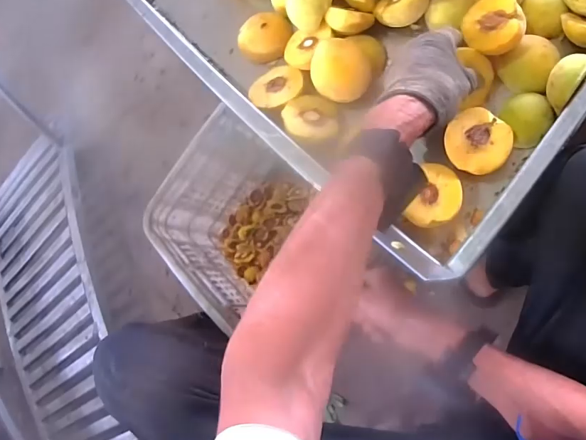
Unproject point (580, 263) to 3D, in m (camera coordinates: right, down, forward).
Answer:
(0.241, 0.044, 0.315)

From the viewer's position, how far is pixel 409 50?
0.378m

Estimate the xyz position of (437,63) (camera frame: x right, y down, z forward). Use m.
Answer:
(0.125, -0.141, 0.357)

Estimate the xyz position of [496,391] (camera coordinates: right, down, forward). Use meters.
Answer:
(0.181, 0.171, 0.364)

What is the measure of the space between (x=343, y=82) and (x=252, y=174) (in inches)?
19.60

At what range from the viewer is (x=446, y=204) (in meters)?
0.413

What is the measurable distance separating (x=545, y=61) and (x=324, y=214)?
29.4 cm

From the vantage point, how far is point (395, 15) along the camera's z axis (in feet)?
1.504

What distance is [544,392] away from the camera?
12.97 inches

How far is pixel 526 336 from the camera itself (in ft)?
1.275

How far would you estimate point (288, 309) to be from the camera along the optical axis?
0.938 ft

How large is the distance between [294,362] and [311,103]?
0.315 meters

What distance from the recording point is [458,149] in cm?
41.1

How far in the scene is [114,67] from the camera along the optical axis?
1.327m

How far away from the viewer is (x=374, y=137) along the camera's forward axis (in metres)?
0.345

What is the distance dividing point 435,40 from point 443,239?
205 millimetres

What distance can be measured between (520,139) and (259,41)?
0.358 m

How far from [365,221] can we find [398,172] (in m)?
0.054
